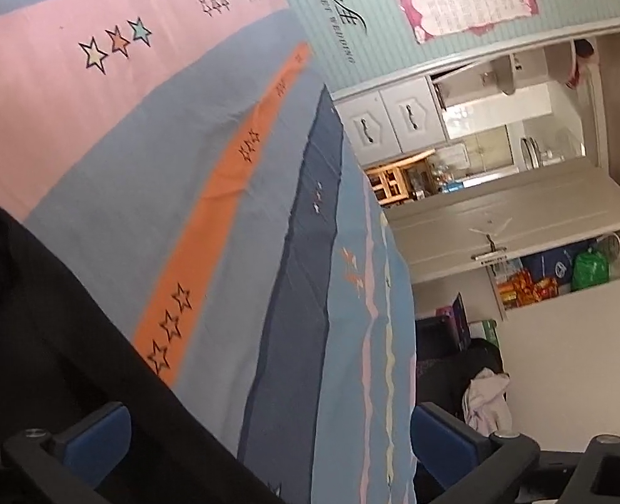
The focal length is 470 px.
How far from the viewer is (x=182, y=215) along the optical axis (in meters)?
0.396

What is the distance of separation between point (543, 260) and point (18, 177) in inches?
110.45

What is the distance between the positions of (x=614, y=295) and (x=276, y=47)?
2367mm

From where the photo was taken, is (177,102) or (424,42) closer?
(177,102)

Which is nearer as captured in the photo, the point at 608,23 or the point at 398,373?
the point at 398,373

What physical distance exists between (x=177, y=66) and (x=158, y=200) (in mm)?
186

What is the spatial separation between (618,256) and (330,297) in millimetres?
2591

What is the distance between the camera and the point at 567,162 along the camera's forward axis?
3100 mm

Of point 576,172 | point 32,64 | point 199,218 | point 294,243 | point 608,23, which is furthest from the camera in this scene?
point 576,172

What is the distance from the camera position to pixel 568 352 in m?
2.146

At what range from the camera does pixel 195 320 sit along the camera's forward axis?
1.211 feet

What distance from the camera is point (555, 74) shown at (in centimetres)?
239.5

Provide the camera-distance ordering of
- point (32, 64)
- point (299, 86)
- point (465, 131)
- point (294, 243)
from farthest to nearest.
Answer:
point (465, 131) → point (299, 86) → point (294, 243) → point (32, 64)

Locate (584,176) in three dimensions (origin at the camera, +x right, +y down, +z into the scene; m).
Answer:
(1.936, -0.566, 2.859)

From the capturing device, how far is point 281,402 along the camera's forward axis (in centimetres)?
47.5

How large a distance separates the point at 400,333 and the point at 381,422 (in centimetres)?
37.5

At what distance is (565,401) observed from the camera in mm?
1944

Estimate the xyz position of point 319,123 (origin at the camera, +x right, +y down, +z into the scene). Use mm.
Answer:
(25, -302, 1067)

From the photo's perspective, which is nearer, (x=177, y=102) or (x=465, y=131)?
(x=177, y=102)

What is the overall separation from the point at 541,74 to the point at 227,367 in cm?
286.7

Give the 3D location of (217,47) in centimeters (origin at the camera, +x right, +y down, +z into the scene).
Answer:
(-12.1, -28.1, 58.8)

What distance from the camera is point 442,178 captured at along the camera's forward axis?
4955 mm

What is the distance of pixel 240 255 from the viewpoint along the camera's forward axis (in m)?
0.481
